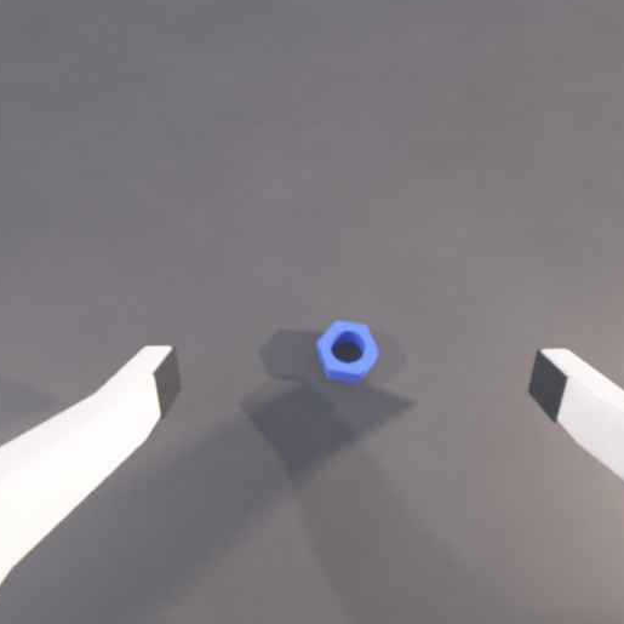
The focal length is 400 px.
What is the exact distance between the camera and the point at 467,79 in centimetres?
23.3

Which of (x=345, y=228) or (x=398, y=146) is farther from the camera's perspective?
(x=398, y=146)

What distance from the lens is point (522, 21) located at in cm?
26.1

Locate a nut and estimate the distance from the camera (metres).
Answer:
(353,337), 0.152 metres

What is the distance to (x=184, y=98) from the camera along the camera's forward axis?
230 millimetres

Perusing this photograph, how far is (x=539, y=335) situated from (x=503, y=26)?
226mm

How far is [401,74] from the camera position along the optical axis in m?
0.24

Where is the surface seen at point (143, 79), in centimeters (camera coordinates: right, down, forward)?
(-10.0, -13.9, 24.0)

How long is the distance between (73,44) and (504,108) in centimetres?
27.1

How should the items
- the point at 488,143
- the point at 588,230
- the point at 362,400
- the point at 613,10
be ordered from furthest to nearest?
the point at 613,10 → the point at 488,143 → the point at 588,230 → the point at 362,400

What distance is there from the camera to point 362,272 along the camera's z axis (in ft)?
0.56

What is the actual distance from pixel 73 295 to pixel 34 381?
37 mm

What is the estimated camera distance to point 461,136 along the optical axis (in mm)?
210

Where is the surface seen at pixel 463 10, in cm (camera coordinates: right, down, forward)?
(10.4, -20.7, 26.8)

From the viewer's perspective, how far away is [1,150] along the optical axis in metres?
0.21

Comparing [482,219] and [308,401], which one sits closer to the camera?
[308,401]

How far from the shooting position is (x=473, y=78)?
23.3 cm

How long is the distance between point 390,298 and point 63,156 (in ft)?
0.60
